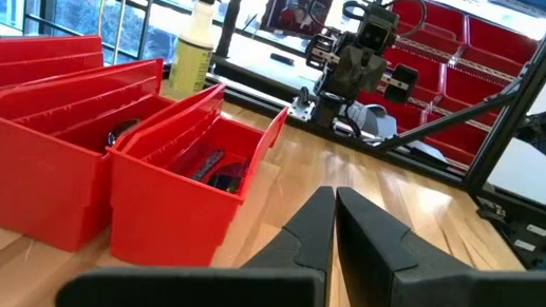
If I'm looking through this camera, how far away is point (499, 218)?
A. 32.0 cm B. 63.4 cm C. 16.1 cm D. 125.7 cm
B. 63.4 cm
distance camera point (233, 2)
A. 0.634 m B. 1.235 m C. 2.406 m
B. 1.235 m
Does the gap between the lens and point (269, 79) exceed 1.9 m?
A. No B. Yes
A. No
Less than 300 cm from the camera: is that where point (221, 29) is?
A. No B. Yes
B. Yes
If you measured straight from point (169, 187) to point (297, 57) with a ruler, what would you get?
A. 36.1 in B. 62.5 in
B. 62.5 in
